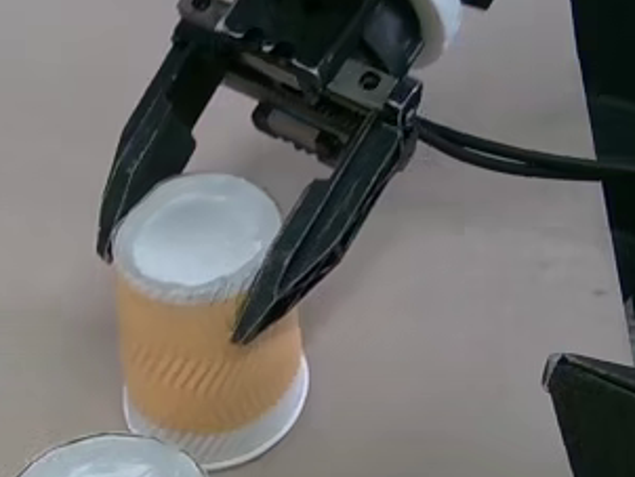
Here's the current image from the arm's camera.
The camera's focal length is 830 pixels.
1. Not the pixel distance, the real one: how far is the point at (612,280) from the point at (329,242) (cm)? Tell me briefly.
Around 17.0 cm, point to point.
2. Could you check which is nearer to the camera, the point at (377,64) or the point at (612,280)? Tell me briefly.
The point at (377,64), it seems.
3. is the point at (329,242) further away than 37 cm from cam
Nope.
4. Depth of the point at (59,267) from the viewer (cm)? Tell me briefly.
34.1 cm.
